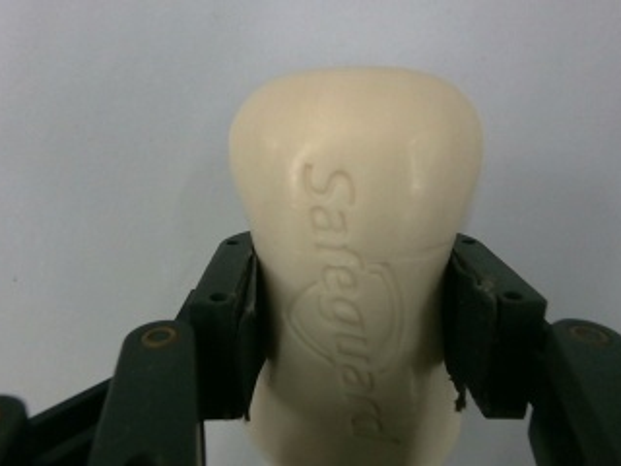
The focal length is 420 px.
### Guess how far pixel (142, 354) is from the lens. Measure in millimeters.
65 mm

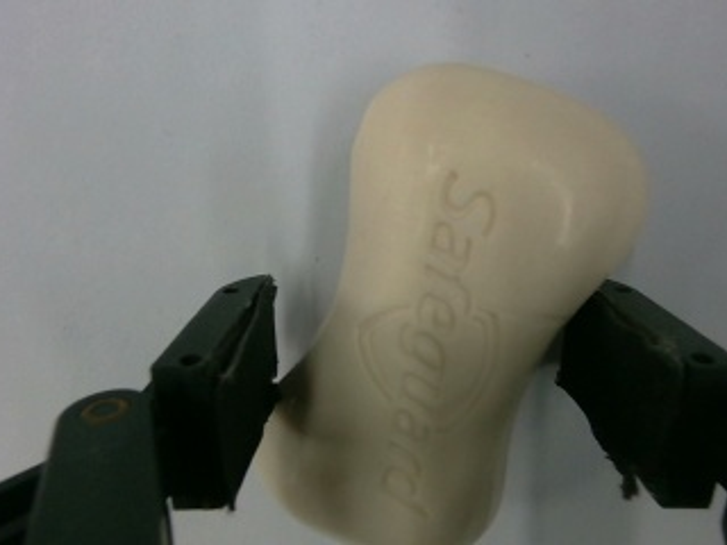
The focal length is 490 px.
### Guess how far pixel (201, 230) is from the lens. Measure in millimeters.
121 mm

